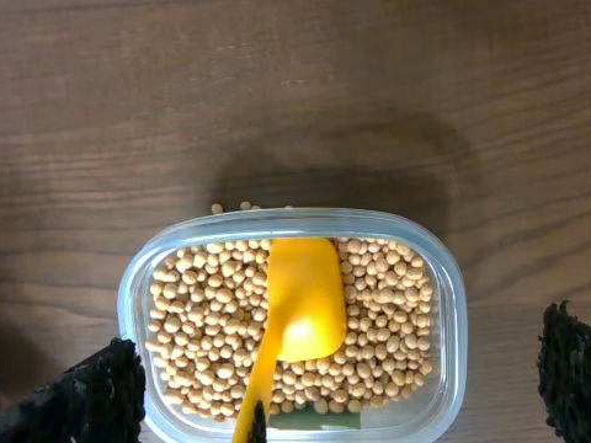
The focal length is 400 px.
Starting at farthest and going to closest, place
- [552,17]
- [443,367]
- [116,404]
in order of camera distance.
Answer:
[552,17], [443,367], [116,404]

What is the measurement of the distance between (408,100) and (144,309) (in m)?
0.178

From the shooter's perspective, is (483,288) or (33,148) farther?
(33,148)

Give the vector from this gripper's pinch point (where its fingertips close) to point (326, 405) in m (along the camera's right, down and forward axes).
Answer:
(0.009, 0.060, 0.110)

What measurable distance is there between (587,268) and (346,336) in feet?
0.505

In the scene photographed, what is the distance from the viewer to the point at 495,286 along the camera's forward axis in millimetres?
236

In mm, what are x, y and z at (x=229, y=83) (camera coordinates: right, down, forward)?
(-38, -81, 238)

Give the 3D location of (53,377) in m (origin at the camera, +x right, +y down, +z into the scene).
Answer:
(-0.170, 0.110, 0.294)

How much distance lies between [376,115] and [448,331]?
0.125 m

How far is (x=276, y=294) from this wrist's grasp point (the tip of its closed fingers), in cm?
8.9

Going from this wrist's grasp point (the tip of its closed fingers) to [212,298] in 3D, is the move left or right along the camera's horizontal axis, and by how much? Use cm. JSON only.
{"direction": "left", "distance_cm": 4.8}

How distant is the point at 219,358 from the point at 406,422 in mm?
98

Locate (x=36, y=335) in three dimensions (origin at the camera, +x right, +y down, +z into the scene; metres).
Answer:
(-0.179, 0.079, 0.290)

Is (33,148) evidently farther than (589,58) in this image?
Yes

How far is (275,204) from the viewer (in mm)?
247

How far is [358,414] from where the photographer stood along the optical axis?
0.662 feet

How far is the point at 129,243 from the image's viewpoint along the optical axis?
0.873ft

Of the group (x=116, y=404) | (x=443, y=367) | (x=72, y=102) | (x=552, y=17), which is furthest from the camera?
(x=72, y=102)

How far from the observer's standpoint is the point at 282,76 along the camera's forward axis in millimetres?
232

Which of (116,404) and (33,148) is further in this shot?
(33,148)

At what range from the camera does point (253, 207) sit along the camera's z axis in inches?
9.79

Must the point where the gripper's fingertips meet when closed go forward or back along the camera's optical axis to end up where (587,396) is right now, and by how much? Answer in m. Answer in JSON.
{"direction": "back", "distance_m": 0.021}

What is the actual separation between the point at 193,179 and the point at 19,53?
130mm

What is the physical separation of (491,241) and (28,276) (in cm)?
30.2

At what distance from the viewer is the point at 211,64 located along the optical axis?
0.779 feet

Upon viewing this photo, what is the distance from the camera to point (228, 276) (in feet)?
0.653

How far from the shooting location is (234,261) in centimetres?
19.8
